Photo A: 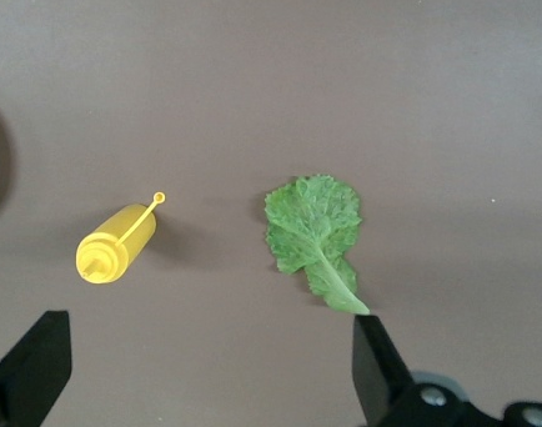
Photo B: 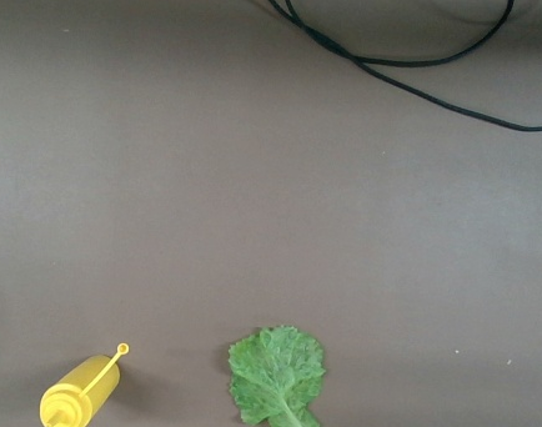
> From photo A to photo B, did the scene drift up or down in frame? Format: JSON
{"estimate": "down"}
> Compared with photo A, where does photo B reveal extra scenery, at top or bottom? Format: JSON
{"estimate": "top"}
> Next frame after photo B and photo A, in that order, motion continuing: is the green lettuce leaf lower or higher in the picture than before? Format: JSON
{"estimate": "higher"}
